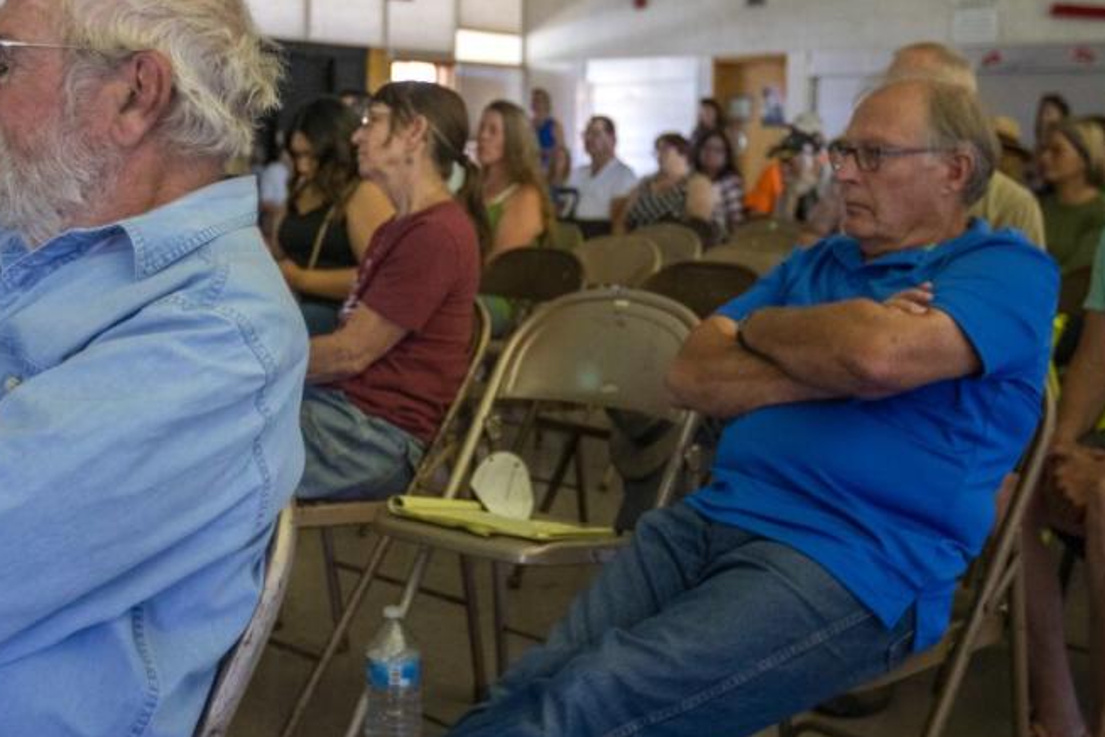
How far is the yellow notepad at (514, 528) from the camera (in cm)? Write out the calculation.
Opposite edges: (389, 499), (593, 543)
Real size ≈ 36.8 cm
Size in pixels = √((593 - 389)² + (543 - 499)²) = 209 px
Focal length ≈ 1480 px
Depth = focal length × real size / size in pixels = 1480 × 36.8 / 209 = 260.6 cm
